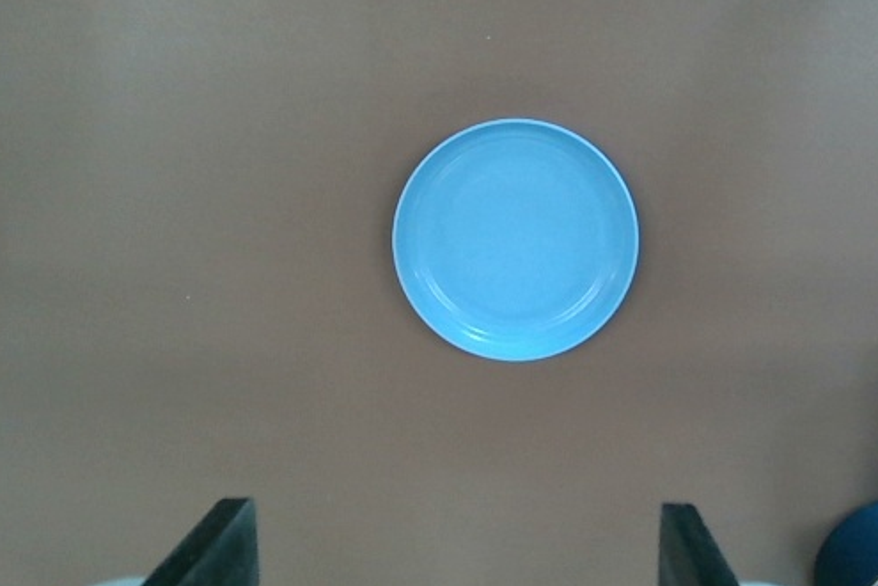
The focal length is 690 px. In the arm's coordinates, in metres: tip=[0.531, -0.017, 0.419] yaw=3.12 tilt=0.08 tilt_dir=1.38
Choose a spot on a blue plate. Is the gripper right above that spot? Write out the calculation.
Blue plate: at (515, 238)
Going straight down, the gripper lands at: (498, 241)
Gap right in the image ≈ 0.013 m
Gap up in the image ≈ 0.002 m
Image right, in the arm's axes = (cos(yaw), sin(yaw)) = (cos(3.12), sin(3.12)) = (-1.000, 0.022)
Image up, in the arm's axes = (-sin(yaw), cos(yaw)) = (-0.022, -1.000)
Move = gap right · image right + gap up · image up = 0.013 · (-1.000, 0.022) + 0.002 · (-0.022, -1.000) = (-0.013, -0.002) m
Target = tip + move = (0.531, -0.017) + (-0.013, -0.002) = (0.518, -0.019) m
Distance to move = √((-0.013)² + (-0.002)²) = 0.013 m
Lined up (within 0.02 m)? 0.013 < 0.02, so yes
